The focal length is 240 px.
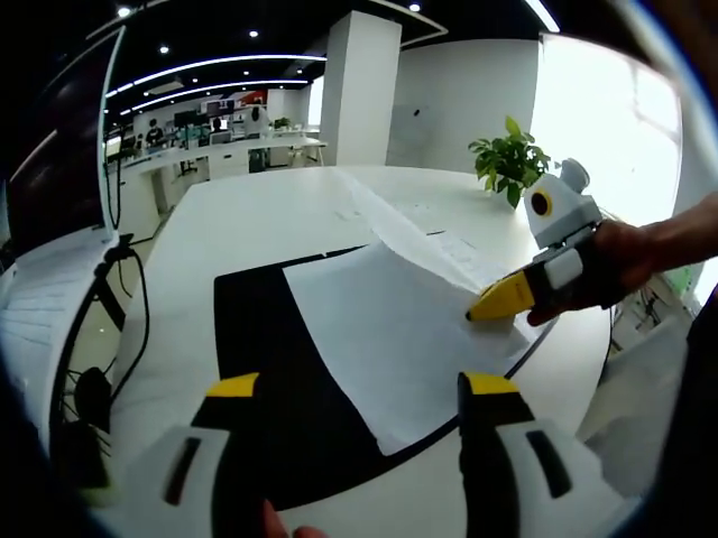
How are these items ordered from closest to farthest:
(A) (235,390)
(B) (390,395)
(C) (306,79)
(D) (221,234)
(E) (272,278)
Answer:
(A) (235,390) < (B) (390,395) < (E) (272,278) < (D) (221,234) < (C) (306,79)

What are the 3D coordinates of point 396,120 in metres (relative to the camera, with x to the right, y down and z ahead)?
(0.538, -2.316, 3.134)

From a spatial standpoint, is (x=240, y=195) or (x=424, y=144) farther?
(x=424, y=144)

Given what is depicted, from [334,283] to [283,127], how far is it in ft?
18.539

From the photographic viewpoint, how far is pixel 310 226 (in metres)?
0.480

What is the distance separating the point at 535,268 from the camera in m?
0.133

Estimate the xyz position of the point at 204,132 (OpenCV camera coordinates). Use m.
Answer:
(-3.411, -2.962, 3.646)

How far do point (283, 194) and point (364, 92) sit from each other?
2487 mm

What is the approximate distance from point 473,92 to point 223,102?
4.432 m

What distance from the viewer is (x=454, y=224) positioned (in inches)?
22.60

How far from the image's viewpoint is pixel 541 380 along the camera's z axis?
21.0cm

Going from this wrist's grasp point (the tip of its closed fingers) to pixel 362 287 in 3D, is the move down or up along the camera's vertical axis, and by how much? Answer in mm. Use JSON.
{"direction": "up", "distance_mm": 33}

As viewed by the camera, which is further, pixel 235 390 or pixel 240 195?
pixel 240 195

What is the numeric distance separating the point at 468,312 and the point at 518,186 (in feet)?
2.739

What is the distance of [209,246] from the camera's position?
38.8 centimetres

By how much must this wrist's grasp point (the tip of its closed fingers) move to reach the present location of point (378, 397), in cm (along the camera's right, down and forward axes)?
(1.2, 6.1, 8.2)

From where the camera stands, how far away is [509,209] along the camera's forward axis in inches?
32.62

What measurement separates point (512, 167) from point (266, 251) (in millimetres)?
885

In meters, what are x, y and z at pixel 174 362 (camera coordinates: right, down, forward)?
(-0.211, 0.105, 0.188)

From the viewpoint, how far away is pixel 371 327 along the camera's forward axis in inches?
10.62

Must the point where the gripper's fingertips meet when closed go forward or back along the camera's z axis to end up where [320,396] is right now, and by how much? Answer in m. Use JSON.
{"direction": "forward", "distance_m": 0.080}

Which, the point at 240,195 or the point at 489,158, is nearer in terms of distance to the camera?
the point at 240,195

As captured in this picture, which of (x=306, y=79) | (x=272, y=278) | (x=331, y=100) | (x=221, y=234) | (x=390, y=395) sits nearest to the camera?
(x=390, y=395)

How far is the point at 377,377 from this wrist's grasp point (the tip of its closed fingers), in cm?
11.3

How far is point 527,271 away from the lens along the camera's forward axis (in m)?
0.134

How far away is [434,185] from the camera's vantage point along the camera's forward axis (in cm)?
93.0

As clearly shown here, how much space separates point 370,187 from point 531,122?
7.621 ft
